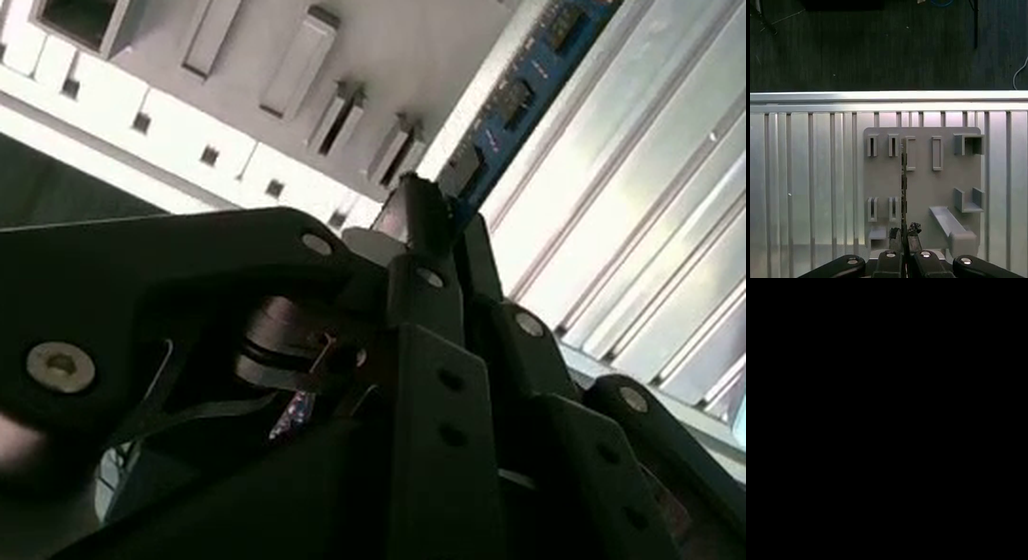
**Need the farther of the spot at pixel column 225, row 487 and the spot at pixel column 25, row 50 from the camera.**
Of the spot at pixel column 225, row 487 and the spot at pixel column 25, row 50, the one sitting further away is the spot at pixel column 25, row 50.

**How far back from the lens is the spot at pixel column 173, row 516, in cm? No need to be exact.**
The camera is separated from the spot at pixel column 173, row 516 by 7 cm.

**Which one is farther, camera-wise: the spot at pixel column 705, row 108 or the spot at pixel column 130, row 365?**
Measured from the camera, the farther of the spot at pixel column 705, row 108 and the spot at pixel column 130, row 365 is the spot at pixel column 705, row 108.

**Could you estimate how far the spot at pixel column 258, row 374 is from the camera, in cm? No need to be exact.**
The spot at pixel column 258, row 374 has a depth from the camera of 11 cm.

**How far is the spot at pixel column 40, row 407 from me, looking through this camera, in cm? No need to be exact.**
From where the picture was taken, the spot at pixel column 40, row 407 is about 7 cm away.

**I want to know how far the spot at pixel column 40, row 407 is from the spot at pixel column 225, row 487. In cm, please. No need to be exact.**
Straight-line distance, the spot at pixel column 40, row 407 to the spot at pixel column 225, row 487: 2 cm.

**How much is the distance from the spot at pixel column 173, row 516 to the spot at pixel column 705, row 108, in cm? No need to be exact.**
The distance of the spot at pixel column 173, row 516 from the spot at pixel column 705, row 108 is about 41 cm.

